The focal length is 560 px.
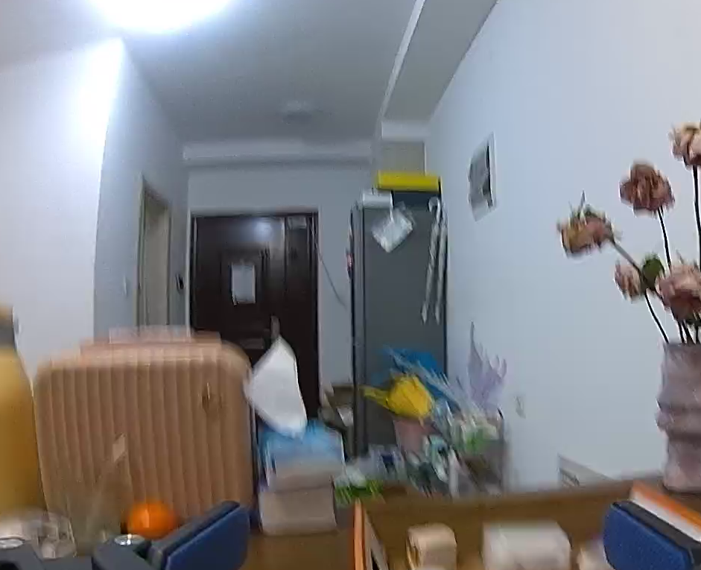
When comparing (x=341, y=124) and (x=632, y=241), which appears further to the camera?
(x=341, y=124)

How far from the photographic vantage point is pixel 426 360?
2929 millimetres

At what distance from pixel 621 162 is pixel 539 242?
613mm

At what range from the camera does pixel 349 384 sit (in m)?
4.708

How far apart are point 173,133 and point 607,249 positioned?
153.50 inches

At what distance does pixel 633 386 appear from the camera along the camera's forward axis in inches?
49.90

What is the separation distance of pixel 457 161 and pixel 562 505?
2.710 m

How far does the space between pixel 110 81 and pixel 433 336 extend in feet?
8.021

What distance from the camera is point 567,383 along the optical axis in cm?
166.3

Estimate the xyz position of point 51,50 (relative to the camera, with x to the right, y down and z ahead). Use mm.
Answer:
(-1828, -1460, 2797)

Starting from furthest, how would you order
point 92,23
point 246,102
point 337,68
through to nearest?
point 246,102 → point 337,68 → point 92,23

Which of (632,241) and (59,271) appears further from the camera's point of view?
(59,271)

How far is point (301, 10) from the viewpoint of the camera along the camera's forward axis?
275.9cm

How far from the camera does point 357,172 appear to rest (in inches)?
200.08

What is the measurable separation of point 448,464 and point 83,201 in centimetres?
228.4

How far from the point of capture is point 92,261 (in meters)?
2.712

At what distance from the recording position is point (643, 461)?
47.12 inches

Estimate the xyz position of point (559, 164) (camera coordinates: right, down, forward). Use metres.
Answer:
(0.681, -0.422, 1.749)

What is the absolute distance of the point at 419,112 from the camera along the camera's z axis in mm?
3814

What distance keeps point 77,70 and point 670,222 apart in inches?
122.73

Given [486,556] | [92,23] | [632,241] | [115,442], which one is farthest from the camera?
[92,23]

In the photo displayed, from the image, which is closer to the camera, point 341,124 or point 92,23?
point 92,23

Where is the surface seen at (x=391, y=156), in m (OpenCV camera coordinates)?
(0.283, -0.951, 4.047)
